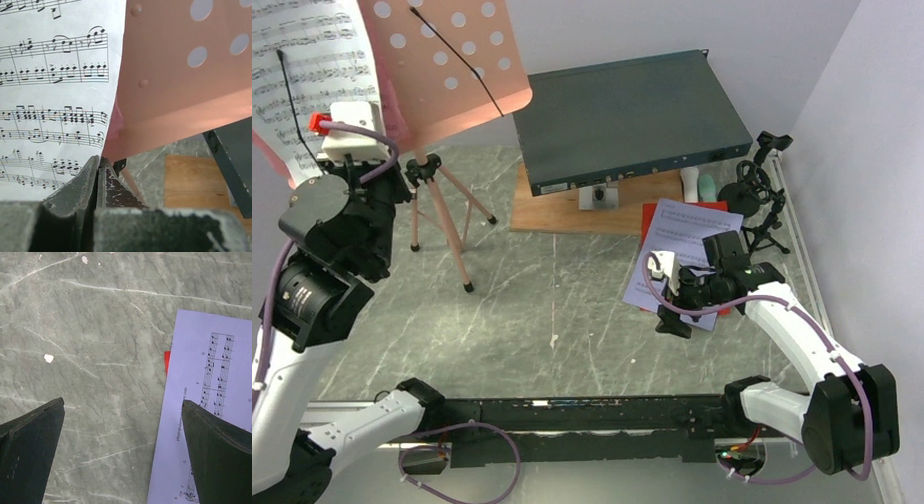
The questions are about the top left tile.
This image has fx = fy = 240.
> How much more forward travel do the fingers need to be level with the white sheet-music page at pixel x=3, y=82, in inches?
2.4 inches
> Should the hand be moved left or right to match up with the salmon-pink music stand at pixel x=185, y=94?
right
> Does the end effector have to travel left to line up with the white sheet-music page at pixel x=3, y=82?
yes
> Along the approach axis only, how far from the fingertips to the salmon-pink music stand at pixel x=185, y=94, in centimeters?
10.1 centimeters
